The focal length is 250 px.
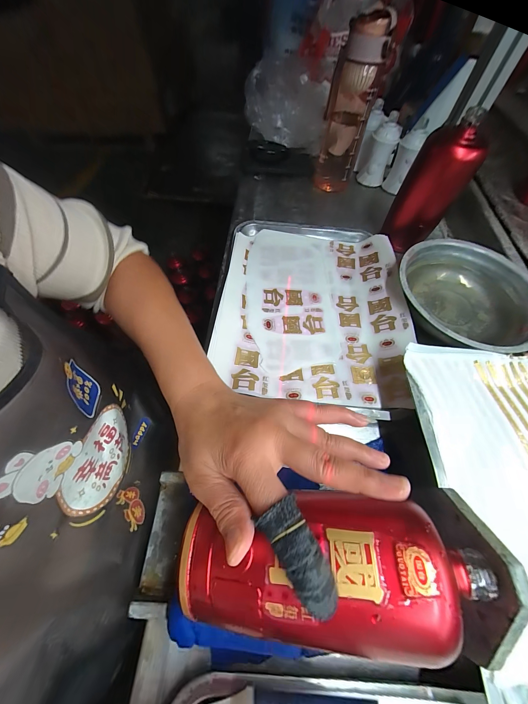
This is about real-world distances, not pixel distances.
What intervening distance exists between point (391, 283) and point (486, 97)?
34.3cm

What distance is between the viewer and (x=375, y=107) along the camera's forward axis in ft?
1.742

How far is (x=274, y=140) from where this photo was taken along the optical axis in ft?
2.175

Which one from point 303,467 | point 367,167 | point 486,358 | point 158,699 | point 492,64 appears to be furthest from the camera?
point 367,167

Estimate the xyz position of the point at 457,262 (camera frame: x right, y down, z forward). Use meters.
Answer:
(0.319, -0.148, 0.416)

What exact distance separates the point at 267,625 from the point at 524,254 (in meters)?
0.635

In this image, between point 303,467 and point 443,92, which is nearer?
point 303,467

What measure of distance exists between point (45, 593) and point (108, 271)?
0.849 ft

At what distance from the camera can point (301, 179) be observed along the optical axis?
1.997 ft

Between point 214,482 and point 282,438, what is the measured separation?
0.178 feet

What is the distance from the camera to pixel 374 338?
364 millimetres

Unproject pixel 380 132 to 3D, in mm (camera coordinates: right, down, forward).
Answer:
(244, -458, 527)

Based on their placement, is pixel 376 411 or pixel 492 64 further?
pixel 492 64

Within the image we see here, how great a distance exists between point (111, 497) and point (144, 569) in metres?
0.067

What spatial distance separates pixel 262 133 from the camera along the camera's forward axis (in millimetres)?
668

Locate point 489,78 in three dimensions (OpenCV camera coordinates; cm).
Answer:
(35.1, -42.5, 39.3)

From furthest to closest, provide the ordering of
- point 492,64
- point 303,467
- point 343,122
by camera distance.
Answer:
point 343,122 > point 492,64 > point 303,467

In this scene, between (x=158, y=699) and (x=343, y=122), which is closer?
(x=158, y=699)

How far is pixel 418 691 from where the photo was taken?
0.196m

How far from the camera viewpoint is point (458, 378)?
29.0 cm

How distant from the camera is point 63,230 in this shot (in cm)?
22.8

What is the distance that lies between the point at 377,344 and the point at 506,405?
0.493ft

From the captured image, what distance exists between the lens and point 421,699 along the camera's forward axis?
0.631ft
